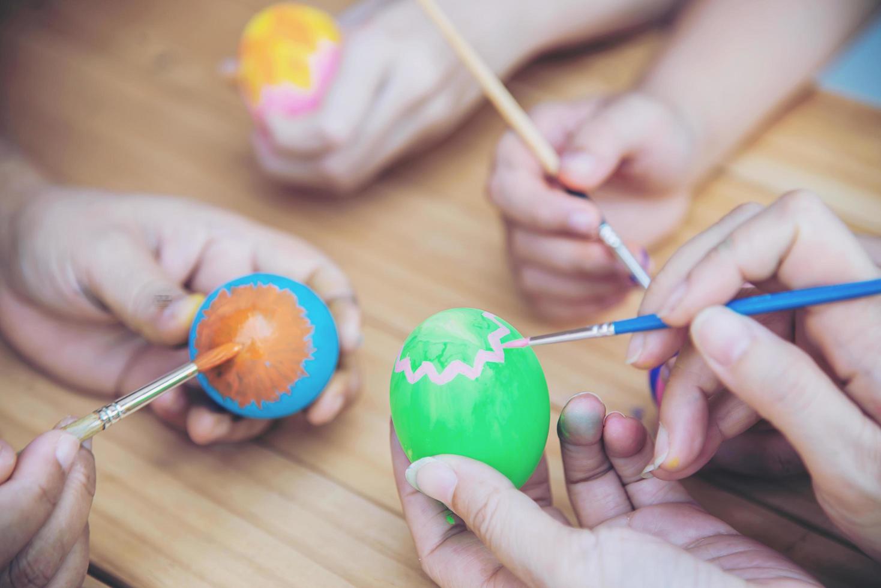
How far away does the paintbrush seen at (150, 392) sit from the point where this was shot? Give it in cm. 29.6
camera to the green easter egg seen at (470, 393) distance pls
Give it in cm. 29.1
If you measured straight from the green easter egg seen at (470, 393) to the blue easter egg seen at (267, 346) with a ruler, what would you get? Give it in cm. 6.6
